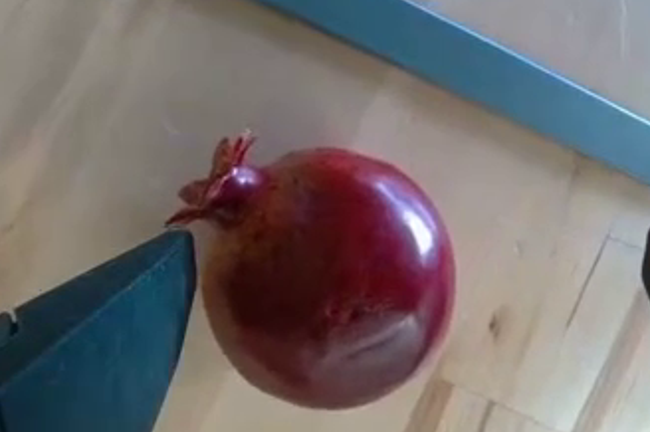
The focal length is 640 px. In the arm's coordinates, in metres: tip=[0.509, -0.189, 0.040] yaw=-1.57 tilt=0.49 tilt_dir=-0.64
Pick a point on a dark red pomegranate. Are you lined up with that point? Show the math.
Dark red pomegranate: pixel (327, 278)
Where the gripper would land: (432, 250)
Gap right in the image ≈ -0.018 m
Gap up in the image ≈ -0.003 m
Image right, in the arm's axes = (cos(yaw), sin(yaw)) = (cos(-1.57), sin(-1.57)) = (0.001, -1.000)
Image up, in the arm's axes = (-sin(yaw), cos(yaw)) = (1.000, 0.001)
Move = gap right × image right + gap up × image up = -0.018 × (0.001, -1.000) + (-0.003) × (1.000, 0.001) = (-0.003, 0.018) m
Target = tip + move = (0.509, -0.189) + (-0.003, 0.018) = (0.506, -0.171) m
Distance to move = √((-0.003)² + 0.018²) = 0.018 m
Lined up (within 0.02 m)? 0.018 < 0.02, so yes
